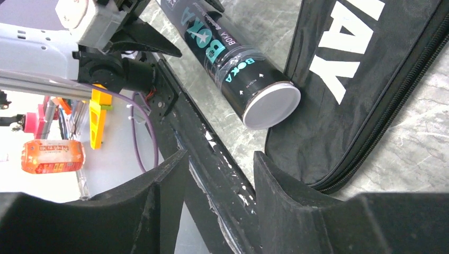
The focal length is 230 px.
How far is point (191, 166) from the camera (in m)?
0.380
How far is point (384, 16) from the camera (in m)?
0.212
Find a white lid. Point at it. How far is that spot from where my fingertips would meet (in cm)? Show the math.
Where the fingertips would meet: at (219, 154), depth ≈ 14.9 cm
White lid: at (273, 104), depth ≈ 23.2 cm
Forward = object depth − fingertip depth = 23.2 − 14.9 = 8.3 cm
Right of the fingertips ≈ 5.1 cm
Down from the fingertips ≈ -4.0 cm
Total distance = √(forward² + right² + down²) = √(8.3² + 5.1² + (-4.0)²) = 10.5 cm
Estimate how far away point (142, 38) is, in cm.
30.0
